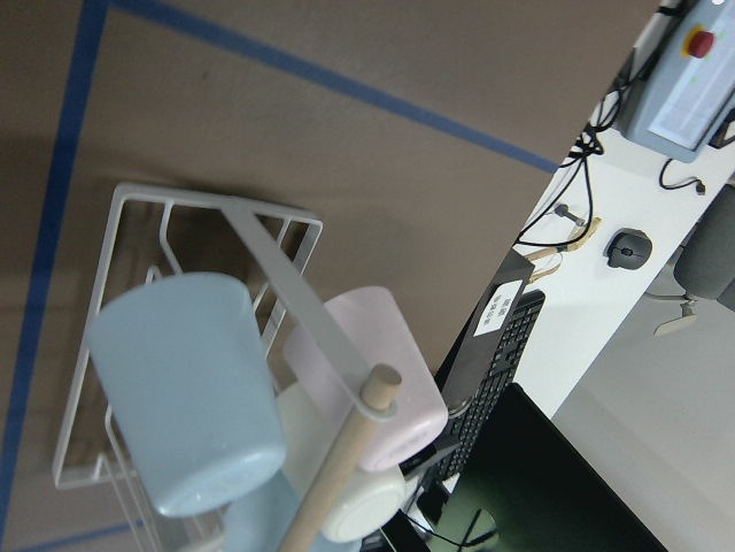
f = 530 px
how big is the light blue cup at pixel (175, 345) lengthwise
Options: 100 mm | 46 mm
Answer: 100 mm
